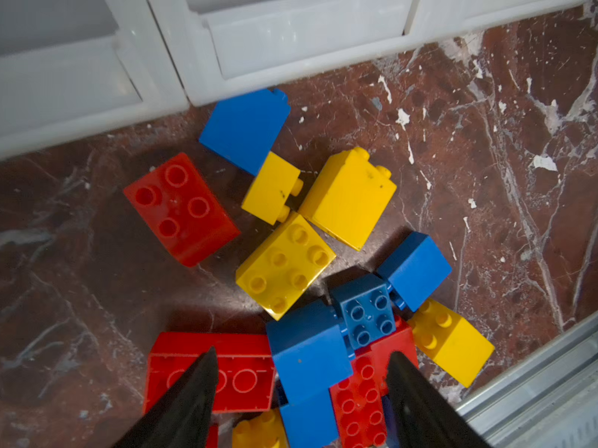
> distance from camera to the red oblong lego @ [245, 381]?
140 mm
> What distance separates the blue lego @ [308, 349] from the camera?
135 mm
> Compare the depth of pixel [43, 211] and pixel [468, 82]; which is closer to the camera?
Pixel [43, 211]
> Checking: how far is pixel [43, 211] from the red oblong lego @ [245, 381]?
130 mm
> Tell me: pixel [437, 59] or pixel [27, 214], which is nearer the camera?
Pixel [27, 214]
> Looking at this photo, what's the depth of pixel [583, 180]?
209 mm
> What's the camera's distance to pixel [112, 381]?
142 mm
